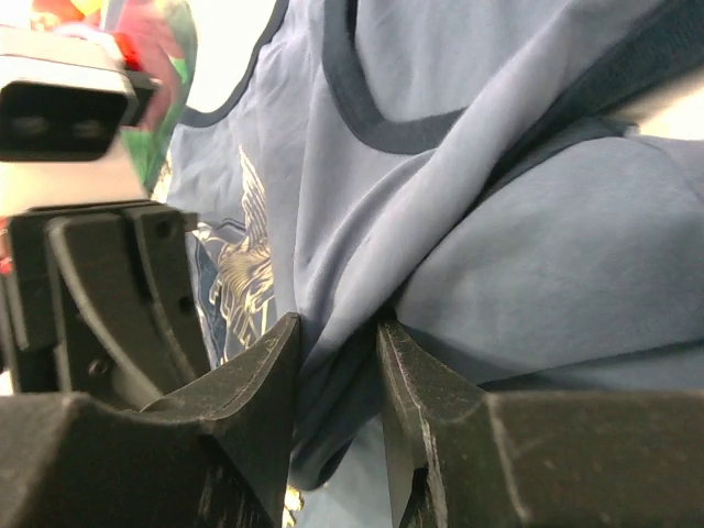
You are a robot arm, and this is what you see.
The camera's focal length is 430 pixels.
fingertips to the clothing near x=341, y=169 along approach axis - 7 centimeters
